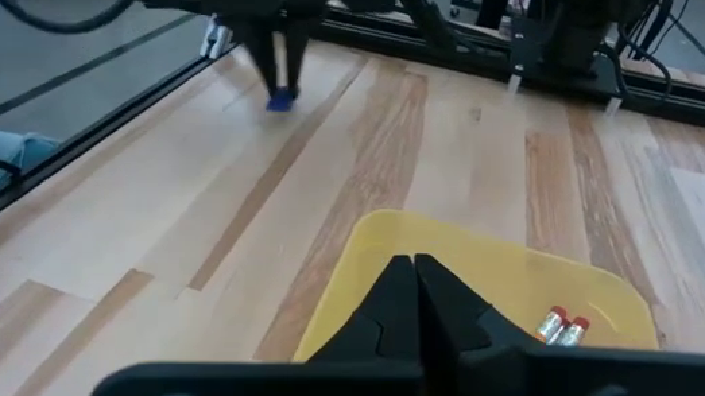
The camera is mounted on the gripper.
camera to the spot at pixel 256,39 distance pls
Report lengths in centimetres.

roughly 33.5 centimetres

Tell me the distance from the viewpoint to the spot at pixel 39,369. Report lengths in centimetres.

roughly 19.6 centimetres

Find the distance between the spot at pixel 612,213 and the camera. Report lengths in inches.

roughly 13.0 inches

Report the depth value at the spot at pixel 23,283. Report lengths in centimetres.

roughly 23.0 centimetres

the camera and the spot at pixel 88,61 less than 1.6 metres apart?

no

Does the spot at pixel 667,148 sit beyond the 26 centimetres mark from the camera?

yes

